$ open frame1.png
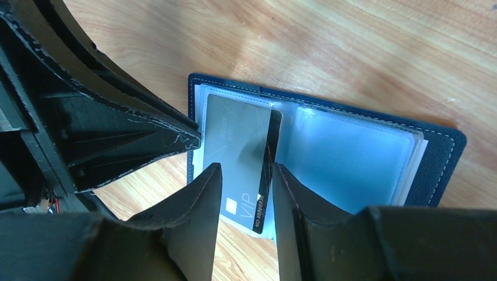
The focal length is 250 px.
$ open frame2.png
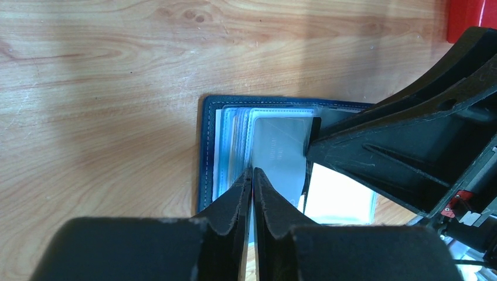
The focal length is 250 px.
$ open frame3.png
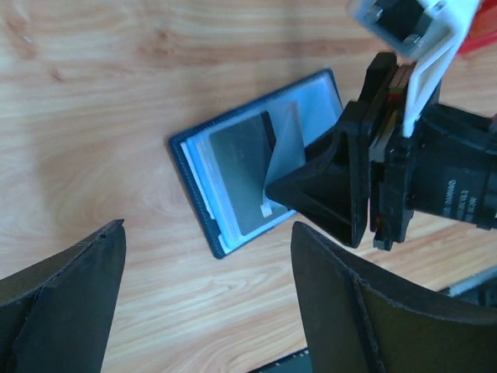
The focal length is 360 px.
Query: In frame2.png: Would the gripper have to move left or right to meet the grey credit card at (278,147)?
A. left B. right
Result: B
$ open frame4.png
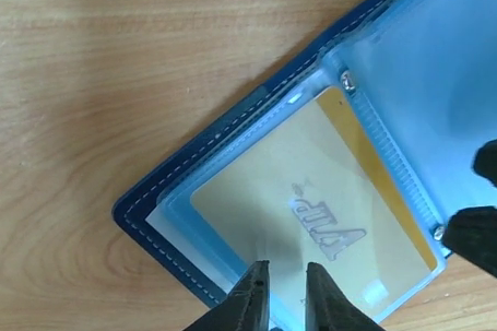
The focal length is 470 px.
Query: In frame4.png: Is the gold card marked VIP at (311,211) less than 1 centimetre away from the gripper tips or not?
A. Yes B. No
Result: B
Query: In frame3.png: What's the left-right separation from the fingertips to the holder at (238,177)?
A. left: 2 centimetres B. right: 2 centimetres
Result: B
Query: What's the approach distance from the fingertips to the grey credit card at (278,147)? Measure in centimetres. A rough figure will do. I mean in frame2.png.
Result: 2 centimetres
